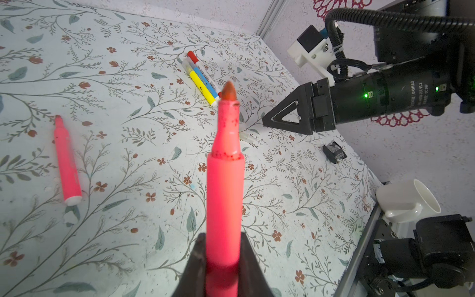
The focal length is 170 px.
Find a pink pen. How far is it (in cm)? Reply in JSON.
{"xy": [68, 171], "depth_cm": 19.9}
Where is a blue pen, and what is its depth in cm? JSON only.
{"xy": [197, 70], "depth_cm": 40.1}
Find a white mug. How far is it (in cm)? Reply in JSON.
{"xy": [408, 202], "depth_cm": 40.5}
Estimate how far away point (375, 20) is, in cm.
16.9
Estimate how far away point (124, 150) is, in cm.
25.2
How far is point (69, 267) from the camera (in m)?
0.171
